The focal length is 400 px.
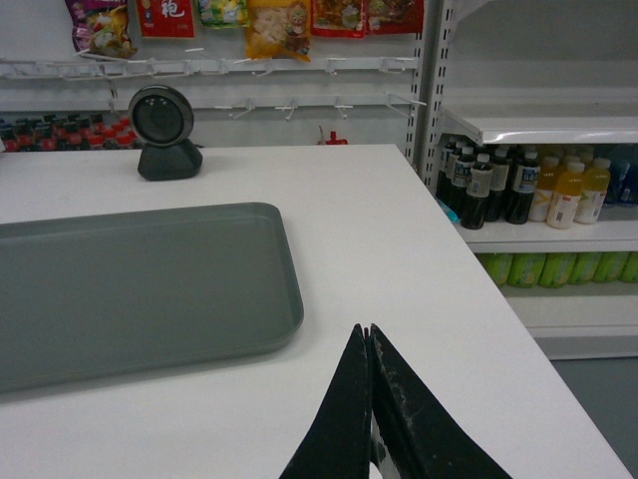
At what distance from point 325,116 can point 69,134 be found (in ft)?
2.368

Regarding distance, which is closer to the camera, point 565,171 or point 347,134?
point 565,171

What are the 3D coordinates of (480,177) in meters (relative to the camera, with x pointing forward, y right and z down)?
(1.074, 0.416, -0.188)

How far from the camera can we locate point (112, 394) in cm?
27.3

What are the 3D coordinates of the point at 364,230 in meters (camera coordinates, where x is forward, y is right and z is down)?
(0.486, 0.045, -0.020)

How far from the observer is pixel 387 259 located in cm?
42.6

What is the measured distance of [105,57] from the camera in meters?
1.091

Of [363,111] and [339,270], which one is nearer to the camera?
[339,270]

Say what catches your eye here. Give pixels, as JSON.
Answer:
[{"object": "shelf", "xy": [543, 124]}, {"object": "tray", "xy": [131, 289]}]

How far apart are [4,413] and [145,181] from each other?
1.419ft

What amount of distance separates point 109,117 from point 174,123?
30.11 inches

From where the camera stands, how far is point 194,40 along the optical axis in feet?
3.638

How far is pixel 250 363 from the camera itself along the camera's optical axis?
0.297 meters

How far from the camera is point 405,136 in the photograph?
4.249 feet

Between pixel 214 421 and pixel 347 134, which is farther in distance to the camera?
pixel 347 134

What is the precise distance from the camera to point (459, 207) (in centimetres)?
117.8

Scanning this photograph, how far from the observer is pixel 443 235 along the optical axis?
0.474 m

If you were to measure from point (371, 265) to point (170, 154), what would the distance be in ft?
1.275
